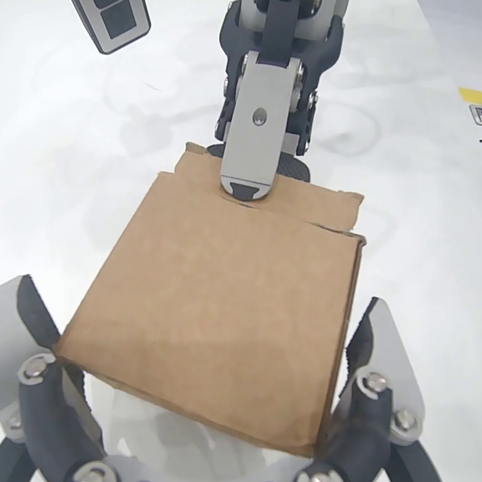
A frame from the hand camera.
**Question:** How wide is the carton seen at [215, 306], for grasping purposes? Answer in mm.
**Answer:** 83 mm

